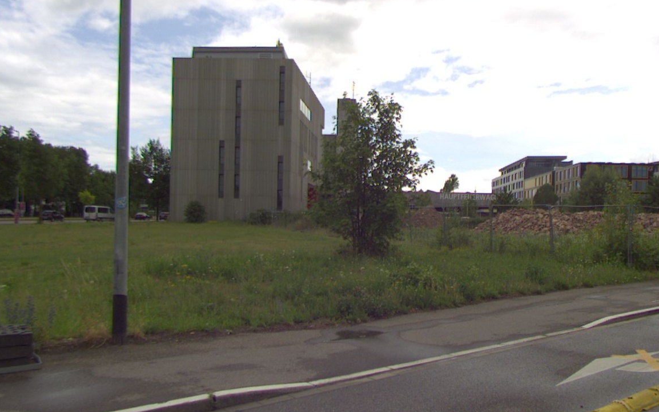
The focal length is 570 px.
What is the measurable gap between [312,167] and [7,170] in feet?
160

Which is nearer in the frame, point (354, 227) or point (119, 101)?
point (119, 101)

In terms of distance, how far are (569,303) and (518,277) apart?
1967 millimetres

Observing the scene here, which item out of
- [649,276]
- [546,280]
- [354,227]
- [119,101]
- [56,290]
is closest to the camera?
[119,101]

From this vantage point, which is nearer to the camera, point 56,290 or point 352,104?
point 56,290

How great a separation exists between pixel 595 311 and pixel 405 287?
3216 millimetres

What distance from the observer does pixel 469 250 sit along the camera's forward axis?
21.4 meters

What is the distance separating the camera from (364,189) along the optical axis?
1809 centimetres

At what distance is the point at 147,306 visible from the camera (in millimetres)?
7798

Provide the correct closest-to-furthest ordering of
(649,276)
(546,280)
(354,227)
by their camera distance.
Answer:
(546,280) → (649,276) → (354,227)

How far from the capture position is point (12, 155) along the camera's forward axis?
56474 mm

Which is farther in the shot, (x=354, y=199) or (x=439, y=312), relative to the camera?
(x=354, y=199)

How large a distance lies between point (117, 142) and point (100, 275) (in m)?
6.77

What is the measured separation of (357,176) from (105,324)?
12.1 meters

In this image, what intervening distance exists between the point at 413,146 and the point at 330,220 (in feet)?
11.6

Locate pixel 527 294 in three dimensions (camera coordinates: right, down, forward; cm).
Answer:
(399, 170, 1108)

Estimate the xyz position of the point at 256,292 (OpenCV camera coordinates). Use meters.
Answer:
(-1.23, 1.44, 9.85)

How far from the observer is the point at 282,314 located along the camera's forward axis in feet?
26.4

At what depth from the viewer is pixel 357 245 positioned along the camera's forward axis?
59.2 feet

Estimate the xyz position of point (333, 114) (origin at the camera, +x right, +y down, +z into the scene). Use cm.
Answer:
(18, -292, 1907)

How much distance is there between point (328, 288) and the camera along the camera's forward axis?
1016 cm

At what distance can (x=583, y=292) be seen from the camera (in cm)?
1138

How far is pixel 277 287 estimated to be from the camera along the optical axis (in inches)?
391
